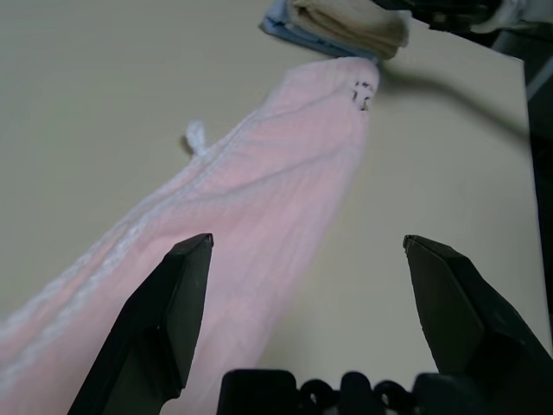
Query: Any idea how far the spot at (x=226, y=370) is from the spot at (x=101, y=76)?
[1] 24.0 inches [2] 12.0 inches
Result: 2
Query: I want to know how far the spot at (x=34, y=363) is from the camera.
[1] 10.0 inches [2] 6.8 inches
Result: 2
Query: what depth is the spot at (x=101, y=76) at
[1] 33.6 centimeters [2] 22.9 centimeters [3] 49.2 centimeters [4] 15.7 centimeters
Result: 1
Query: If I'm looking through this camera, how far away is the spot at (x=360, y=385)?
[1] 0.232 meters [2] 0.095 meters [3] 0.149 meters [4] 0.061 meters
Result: 4
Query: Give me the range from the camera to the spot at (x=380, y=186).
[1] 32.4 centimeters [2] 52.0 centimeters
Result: 1
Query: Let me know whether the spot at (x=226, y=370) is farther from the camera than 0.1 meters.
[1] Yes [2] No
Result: 1
